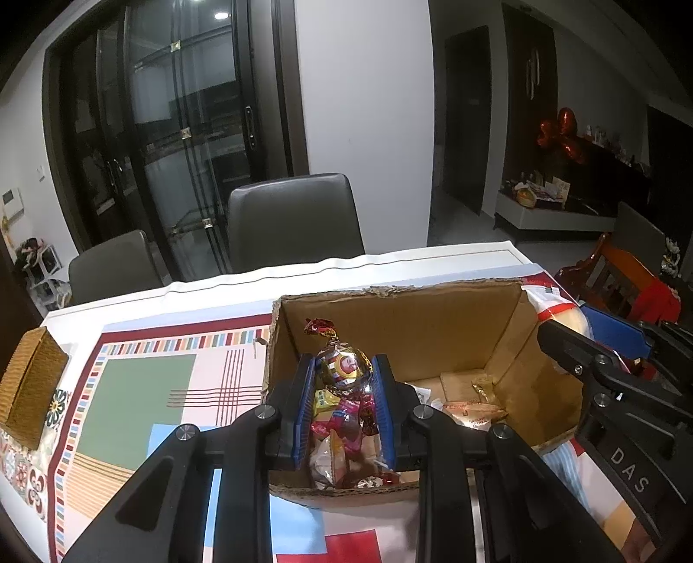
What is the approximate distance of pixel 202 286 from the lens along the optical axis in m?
0.504

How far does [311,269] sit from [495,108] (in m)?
2.514

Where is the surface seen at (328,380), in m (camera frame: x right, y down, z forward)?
(-0.006, 0.038, 0.114)

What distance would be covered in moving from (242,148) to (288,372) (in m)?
1.249

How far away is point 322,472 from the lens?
0.648 ft

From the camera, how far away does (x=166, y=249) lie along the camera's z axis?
1.311 m

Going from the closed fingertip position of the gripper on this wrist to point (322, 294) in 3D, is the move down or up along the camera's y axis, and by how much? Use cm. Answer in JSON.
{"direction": "up", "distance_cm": 3.5}

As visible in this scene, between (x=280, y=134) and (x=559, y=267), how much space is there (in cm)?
223.9

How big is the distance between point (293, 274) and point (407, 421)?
1.513ft

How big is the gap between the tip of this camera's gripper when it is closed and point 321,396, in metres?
0.169

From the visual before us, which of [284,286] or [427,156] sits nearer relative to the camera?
[284,286]

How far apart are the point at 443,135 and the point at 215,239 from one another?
300.3 centimetres

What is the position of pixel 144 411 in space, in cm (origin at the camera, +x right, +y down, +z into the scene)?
(-28.6, 16.8, 27.6)

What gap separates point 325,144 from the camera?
1.030 m

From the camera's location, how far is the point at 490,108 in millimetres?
1787

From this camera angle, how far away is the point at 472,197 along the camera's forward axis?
8.450 feet

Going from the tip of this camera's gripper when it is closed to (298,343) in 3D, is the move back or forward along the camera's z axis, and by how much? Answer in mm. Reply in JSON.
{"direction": "forward", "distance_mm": 112}

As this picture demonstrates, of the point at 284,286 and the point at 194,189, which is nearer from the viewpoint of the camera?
the point at 284,286

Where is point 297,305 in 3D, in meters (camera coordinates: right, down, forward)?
(-0.037, 0.009, 0.214)

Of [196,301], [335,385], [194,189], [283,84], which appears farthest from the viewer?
[194,189]

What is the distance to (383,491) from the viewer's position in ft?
0.331

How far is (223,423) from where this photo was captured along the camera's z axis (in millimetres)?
274

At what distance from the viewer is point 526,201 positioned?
5.583 ft

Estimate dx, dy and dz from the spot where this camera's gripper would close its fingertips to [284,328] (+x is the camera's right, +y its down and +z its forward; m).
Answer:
(-0.048, -0.007, 0.083)

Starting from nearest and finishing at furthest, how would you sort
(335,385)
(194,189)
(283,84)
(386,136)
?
(335,385)
(283,84)
(386,136)
(194,189)

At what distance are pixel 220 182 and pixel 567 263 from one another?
2.655 meters

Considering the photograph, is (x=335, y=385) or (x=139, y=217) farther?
(x=139, y=217)
